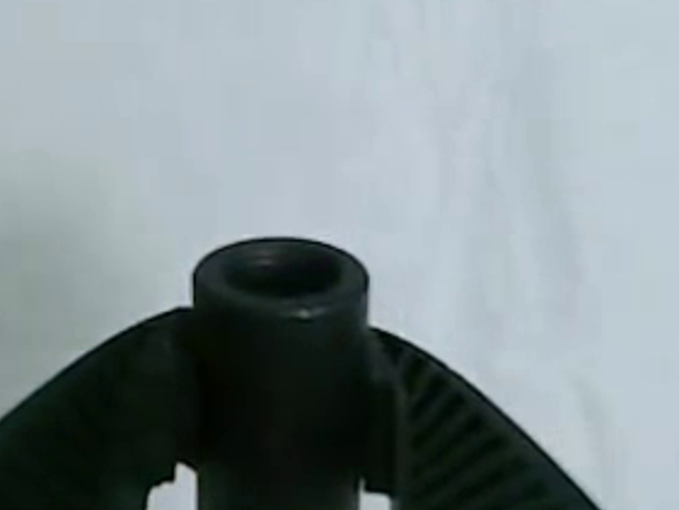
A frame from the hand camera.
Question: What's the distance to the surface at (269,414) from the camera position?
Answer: roughly 12.5 cm

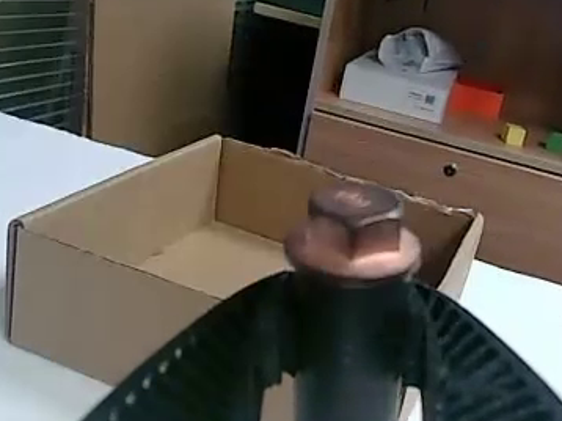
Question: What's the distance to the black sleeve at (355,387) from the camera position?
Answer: roughly 12.6 cm

